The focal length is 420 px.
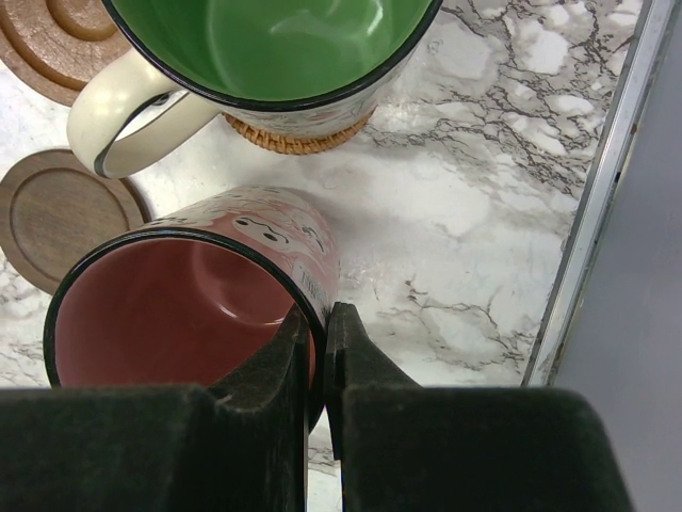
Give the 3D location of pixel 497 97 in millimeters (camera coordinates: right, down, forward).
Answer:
(84, -87, 226)

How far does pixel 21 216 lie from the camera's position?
0.781 ft

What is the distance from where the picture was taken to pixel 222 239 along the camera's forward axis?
0.377 feet

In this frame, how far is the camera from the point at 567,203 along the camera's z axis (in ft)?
0.79

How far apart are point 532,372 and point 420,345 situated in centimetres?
7.8

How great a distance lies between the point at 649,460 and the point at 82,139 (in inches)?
12.19

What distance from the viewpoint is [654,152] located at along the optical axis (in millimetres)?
252

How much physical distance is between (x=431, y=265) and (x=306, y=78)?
0.413ft

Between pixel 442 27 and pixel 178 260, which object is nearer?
pixel 178 260

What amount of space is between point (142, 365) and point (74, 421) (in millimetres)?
138

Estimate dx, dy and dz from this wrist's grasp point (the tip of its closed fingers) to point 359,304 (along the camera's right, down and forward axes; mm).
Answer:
(17, 10, 110)

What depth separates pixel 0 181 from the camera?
233 millimetres

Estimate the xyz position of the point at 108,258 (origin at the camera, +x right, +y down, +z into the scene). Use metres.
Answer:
(-0.068, 0.000, 0.121)

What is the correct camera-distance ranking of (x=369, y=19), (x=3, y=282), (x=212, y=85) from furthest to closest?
(x=3, y=282) → (x=369, y=19) → (x=212, y=85)

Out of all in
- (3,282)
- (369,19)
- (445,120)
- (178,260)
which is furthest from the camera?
(3,282)

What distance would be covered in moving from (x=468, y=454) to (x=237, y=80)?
224 millimetres

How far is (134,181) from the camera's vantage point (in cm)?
23.9

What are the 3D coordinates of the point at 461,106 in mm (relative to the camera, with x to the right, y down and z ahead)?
(65, -83, 228)

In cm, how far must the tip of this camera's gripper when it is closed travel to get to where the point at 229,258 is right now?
7.8

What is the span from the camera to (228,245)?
0.377 feet

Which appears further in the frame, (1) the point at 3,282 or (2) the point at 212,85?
(1) the point at 3,282

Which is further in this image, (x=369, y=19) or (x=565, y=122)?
(x=565, y=122)

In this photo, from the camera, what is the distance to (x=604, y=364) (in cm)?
26.4

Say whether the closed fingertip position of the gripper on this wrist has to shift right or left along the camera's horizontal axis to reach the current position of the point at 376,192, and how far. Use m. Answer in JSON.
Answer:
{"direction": "right", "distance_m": 0.026}

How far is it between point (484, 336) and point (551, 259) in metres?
0.06

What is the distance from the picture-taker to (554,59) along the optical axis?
221 mm

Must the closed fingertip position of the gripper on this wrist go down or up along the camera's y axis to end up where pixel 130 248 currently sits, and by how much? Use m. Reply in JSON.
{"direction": "up", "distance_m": 0.021}
